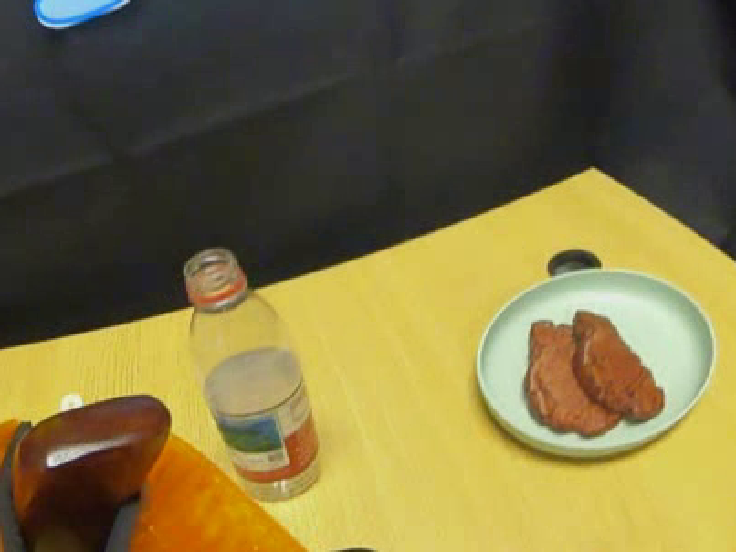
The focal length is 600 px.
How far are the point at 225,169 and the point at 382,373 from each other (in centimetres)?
30.3

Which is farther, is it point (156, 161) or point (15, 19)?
point (156, 161)

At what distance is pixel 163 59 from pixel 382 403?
431mm

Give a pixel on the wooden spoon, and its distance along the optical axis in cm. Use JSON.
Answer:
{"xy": [92, 454], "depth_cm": 9.1}

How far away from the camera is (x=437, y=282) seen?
1.991 ft

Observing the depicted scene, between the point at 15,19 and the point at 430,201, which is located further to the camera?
the point at 430,201

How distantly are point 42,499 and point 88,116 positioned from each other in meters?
0.552

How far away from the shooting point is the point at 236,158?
24.14 inches

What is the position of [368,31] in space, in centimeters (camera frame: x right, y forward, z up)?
(2.0, 60.1, 29.2)

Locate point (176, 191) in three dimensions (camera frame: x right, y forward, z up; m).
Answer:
(-0.209, 0.606, 0.105)

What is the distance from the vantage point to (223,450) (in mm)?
449

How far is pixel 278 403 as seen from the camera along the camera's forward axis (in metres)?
0.344

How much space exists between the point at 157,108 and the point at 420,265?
13.35 inches

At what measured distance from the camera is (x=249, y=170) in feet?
2.052

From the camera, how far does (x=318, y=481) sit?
42.2 cm

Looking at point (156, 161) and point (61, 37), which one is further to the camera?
point (156, 161)

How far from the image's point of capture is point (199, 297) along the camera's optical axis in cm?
30.1

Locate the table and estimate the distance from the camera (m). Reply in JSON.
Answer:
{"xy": [439, 454], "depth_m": 0.430}

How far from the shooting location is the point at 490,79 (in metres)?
0.684

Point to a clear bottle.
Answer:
(252, 399)

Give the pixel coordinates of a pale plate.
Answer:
[685, 318]
